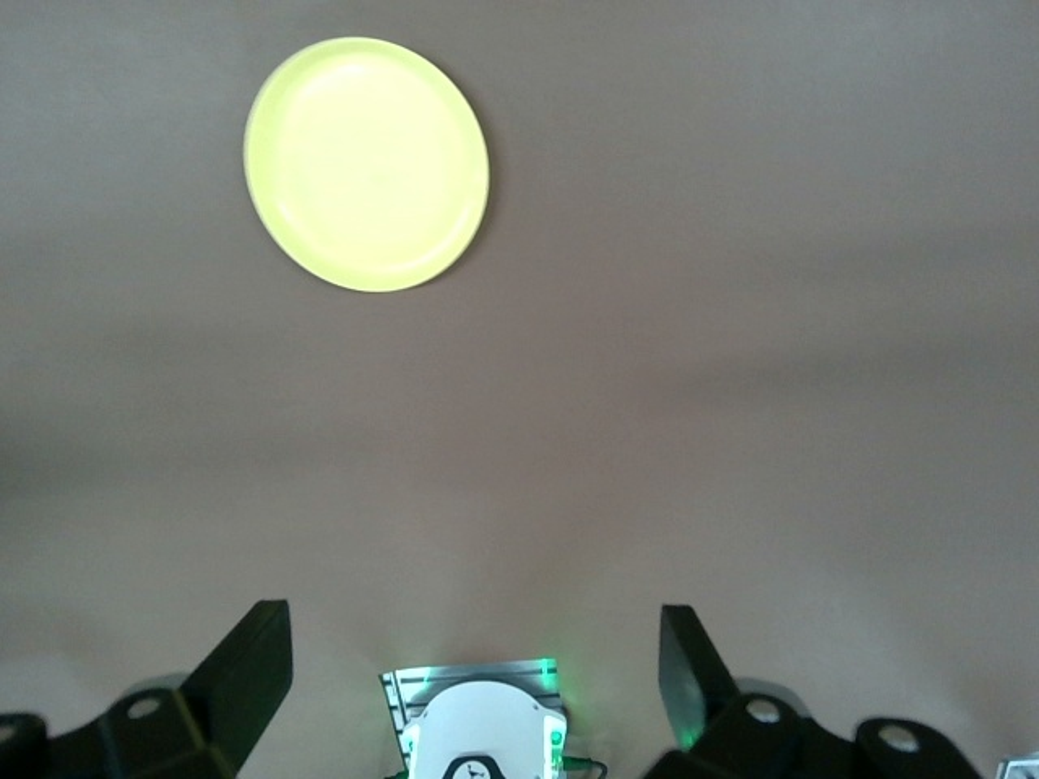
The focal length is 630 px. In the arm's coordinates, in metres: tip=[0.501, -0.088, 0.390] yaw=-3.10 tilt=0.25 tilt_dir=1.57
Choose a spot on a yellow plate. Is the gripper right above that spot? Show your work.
Yellow plate: at (366, 150)
Going straight down, the gripper lands at: (510, 295)
Gap right in the image ~ -0.110 m
Gap up in the image ~ 0.118 m
Image right, in the arm's axes = (cos(yaw), sin(yaw)) = (cos(-3.10), sin(-3.10)) = (-0.999, -0.042)
Image up, in the arm's axes = (-sin(yaw), cos(yaw)) = (0.042, -0.999)
Move = gap right * image right + gap up * image up = -0.110 * (-0.999, -0.042) + 0.118 * (0.042, -0.999) = (0.115, -0.113) m
Target = tip + move = (0.501, -0.088) + (0.115, -0.113) = (0.616, -0.201) m
Length of the move = sqrt(0.115**2 + (-0.113)**2) = 0.161 m
Lined up (within 0.02 m)? 0.161 >= 0.02, so no
